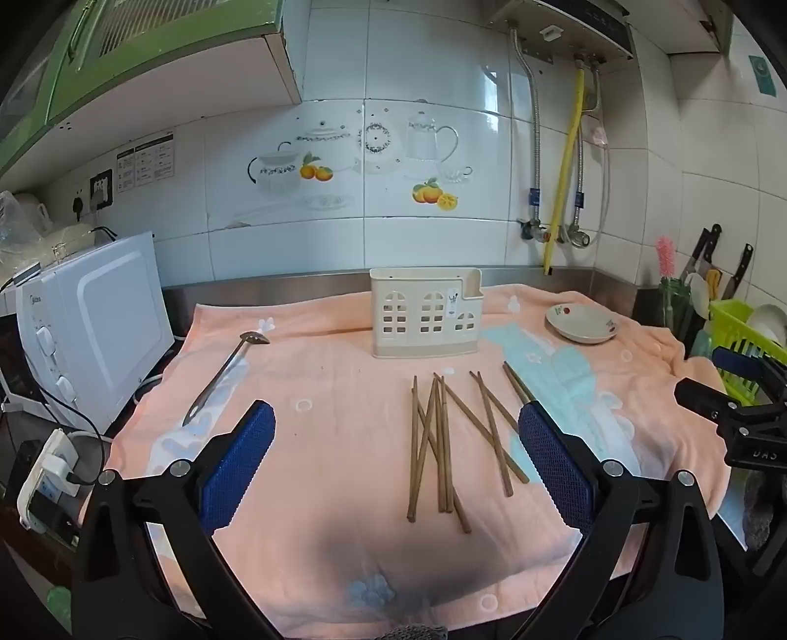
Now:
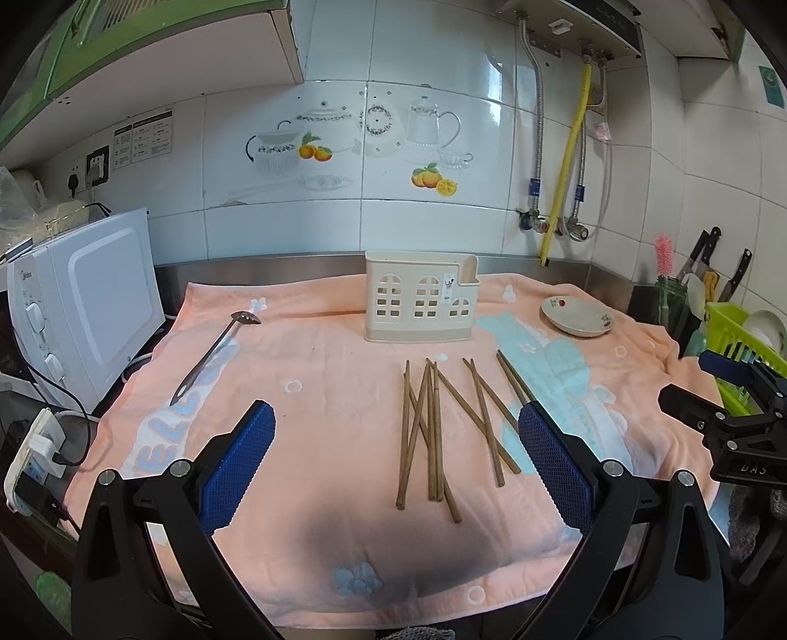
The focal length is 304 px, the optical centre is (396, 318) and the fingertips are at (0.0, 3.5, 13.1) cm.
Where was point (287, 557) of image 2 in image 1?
[302, 572]
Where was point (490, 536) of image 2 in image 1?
[499, 545]
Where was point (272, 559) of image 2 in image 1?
[287, 575]
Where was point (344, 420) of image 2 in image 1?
[354, 437]
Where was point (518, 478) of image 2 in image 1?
[527, 488]
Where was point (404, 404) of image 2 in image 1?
[413, 420]
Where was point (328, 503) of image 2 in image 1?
[341, 520]
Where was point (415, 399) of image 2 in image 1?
[424, 414]
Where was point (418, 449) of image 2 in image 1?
[428, 464]
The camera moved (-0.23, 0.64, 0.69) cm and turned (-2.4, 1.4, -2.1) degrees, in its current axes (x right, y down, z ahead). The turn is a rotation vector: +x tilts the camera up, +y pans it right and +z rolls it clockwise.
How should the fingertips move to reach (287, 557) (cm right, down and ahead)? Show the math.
Match in image 1: (302, 572)
Lens distortion: too large to triangulate
Depth ≈ 18.2 cm
Right of the camera ≈ -9.1 cm
Down from the camera ≈ 19.9 cm
Offset = (right, down, depth) - fingertips = (-9.1, 19.9, 18.2) - (0.0, 3.5, 13.1) = (-9.1, 16.4, 5.1) cm
Is that point where the fingertips would close? no
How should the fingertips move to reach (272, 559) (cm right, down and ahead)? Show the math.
Match in image 1: (287, 575)
Lens distortion: too large to triangulate
Depth ≈ 17.7 cm
Right of the camera ≈ -10.3 cm
Down from the camera ≈ 20.0 cm
Offset = (right, down, depth) - fingertips = (-10.3, 20.0, 17.7) - (0.0, 3.5, 13.1) = (-10.3, 16.5, 4.6) cm
Is that point where the fingertips would close? no
